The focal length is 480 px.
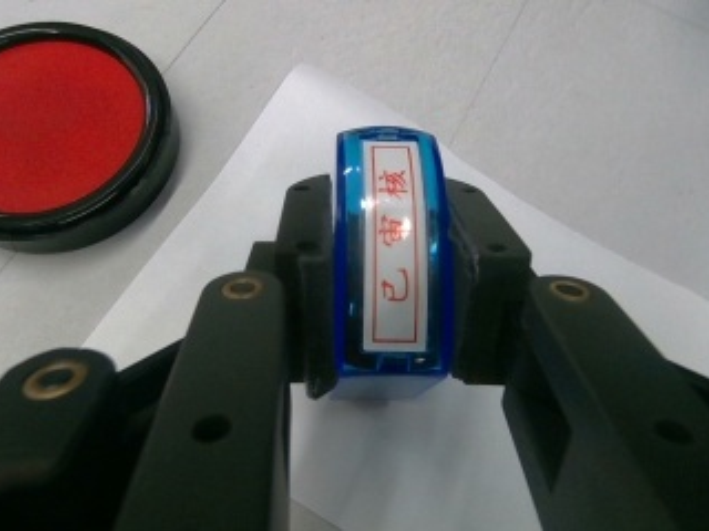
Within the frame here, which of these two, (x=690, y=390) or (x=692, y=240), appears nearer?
(x=690, y=390)

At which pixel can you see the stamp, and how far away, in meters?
(393, 259), 0.092 meters

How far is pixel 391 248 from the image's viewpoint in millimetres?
92

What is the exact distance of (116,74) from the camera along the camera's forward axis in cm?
13.6

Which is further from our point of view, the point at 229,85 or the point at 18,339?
the point at 229,85

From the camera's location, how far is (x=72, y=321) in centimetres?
12.4

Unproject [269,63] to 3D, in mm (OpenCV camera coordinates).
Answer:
(-28, -66, 155)

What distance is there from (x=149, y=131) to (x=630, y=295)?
142 millimetres

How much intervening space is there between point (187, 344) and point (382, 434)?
2.81 inches

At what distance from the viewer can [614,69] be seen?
165 mm

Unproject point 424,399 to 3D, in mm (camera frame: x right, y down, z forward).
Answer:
(18, 35, 124)

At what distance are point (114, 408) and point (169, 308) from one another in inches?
2.75

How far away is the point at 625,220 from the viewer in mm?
146

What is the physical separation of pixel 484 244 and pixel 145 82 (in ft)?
0.35

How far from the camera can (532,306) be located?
0.07 metres

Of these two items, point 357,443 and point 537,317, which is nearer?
point 537,317

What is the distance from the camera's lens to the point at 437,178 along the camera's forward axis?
9.8cm

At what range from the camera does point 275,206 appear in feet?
0.46
